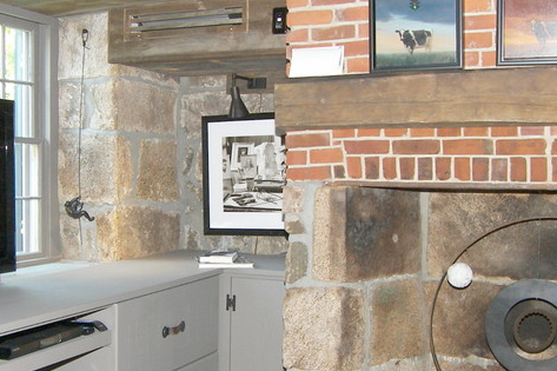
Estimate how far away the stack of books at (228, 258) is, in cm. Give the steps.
Endpoints: (197, 259), (253, 260)
True size ≈ 26.6 cm
Size in the image = √((253 − 197)² + (260 − 259)²) = 56 px
Focal length ≈ 810 px
Depth = focal length × true size / size in the image = 810 × 26.6 / 56 = 384.8 cm
